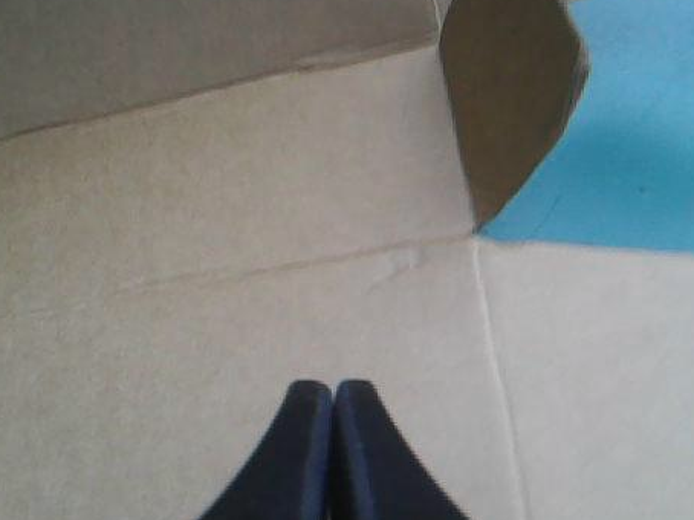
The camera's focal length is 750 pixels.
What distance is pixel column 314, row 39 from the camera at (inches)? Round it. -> 16
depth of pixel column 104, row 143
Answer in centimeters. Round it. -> 39
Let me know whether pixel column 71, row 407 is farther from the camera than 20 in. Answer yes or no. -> no
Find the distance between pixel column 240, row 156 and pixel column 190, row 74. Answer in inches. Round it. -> 3
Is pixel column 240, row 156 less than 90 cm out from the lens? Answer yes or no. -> yes
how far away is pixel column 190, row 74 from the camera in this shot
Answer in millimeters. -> 406
